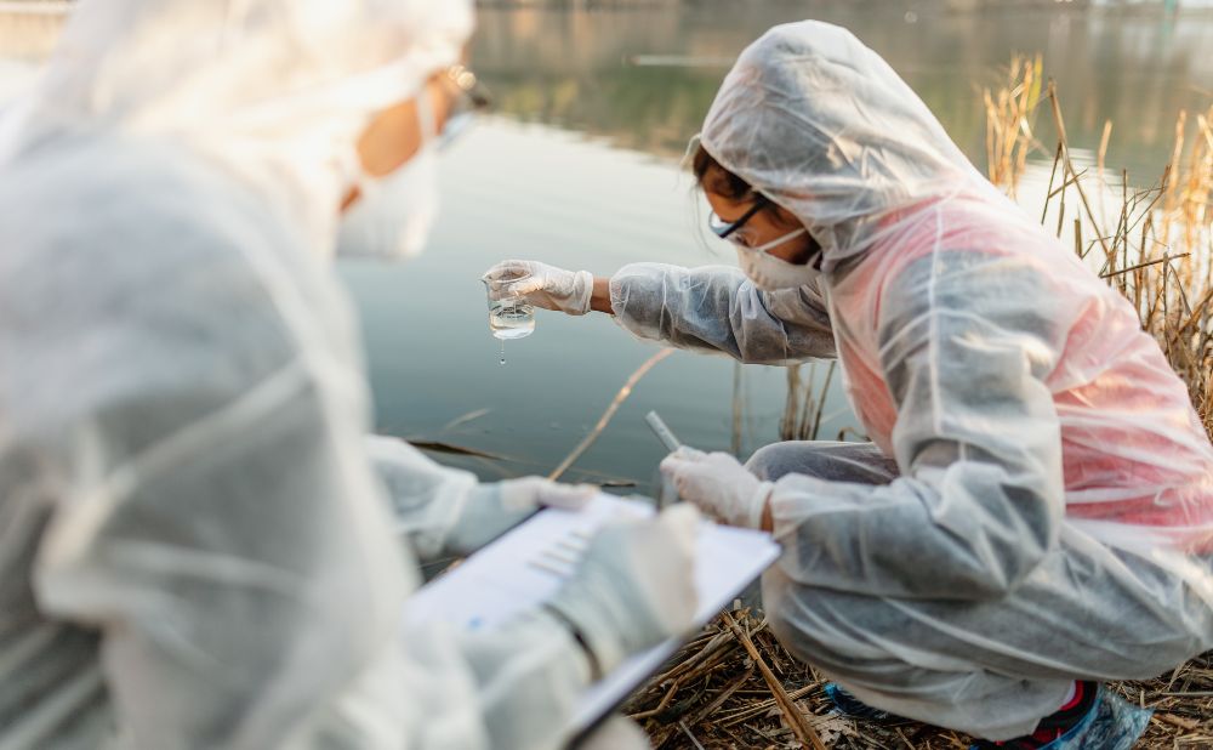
Query: What gripper opening do I need for the white latex glove at column 633, row 586? Reply in plain English.
Result: I'd estimate 11.0 centimetres.
Query: What's the overall length of the water sample in beaker at column 508, row 308? Reply in plain English.
Result: My estimate is 9.9 centimetres.
Query: how wide is the water sample in beaker at column 508, row 308, more than 8.9 centimetres?
Result: No
Query: Of the white latex glove at column 633, row 586 and the water sample in beaker at column 508, row 308, which sits deeper in the scene? Reply in plain English.
Result: The water sample in beaker is deeper.
